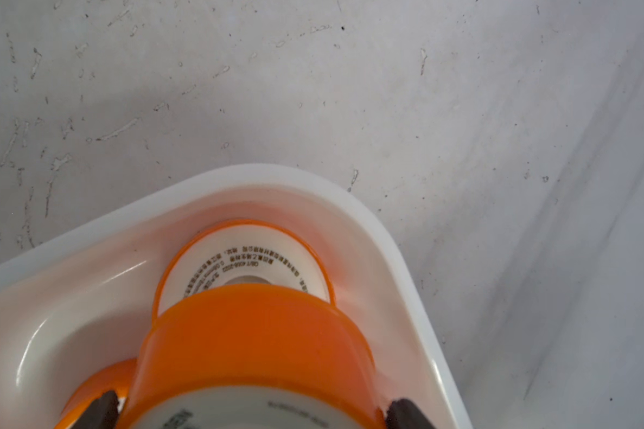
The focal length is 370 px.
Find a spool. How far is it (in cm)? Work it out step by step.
Location: (255, 403)
Edge pixels: (121, 414), (383, 414)
Size in the image = 383 - 121 = 262 px
True size ≈ 5.6 cm
Depth = focal length · true size / size in the image = 370 · 5.6 / 262 = 7.9 cm
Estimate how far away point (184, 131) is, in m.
0.165
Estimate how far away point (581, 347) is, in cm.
20.3
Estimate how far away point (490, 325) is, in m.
0.193
